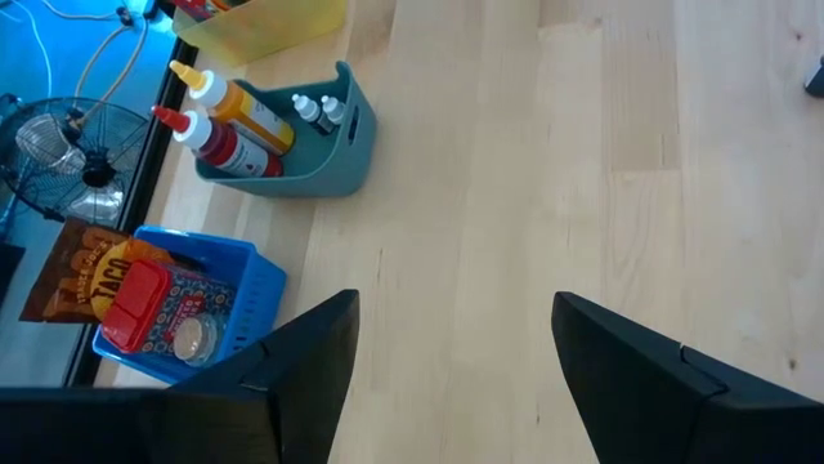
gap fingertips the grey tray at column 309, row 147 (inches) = 12.8
